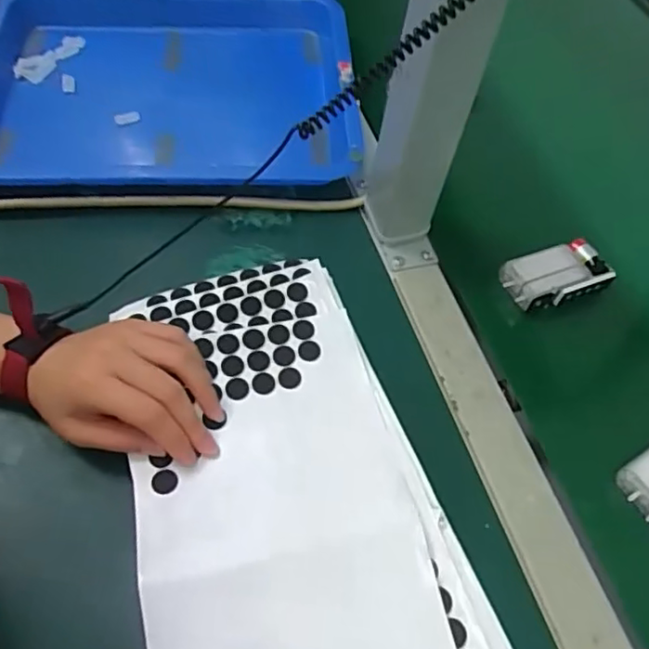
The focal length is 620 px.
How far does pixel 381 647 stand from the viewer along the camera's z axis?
1.020 ft

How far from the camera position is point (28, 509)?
1.217ft

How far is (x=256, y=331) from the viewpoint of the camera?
16.26 inches

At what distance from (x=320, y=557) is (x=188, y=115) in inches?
16.34

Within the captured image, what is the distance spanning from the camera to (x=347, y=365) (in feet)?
1.34

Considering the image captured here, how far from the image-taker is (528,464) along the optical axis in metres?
0.41

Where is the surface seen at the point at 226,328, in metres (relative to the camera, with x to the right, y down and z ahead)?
(-0.066, 0.003, 0.416)

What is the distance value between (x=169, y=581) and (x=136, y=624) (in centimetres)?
5.0

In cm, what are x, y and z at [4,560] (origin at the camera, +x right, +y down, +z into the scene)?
(-18.5, 13.6, 35.4)

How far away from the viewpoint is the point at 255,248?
48.9 centimetres

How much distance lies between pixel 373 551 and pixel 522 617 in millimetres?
99

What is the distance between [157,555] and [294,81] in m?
0.45

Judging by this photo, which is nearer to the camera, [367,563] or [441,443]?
[367,563]

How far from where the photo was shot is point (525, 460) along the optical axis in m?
0.41

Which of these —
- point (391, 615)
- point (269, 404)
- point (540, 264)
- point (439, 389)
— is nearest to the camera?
point (391, 615)

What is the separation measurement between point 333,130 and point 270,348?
19.3cm

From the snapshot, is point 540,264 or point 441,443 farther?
point 540,264

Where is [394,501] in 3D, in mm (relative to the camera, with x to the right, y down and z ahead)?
(39, 99, 346)

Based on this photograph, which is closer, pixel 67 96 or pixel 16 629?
pixel 16 629

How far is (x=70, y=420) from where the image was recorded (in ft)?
1.17

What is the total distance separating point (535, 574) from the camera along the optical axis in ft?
1.22

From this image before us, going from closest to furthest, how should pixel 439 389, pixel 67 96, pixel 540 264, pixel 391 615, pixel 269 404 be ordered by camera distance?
1. pixel 391 615
2. pixel 269 404
3. pixel 439 389
4. pixel 540 264
5. pixel 67 96
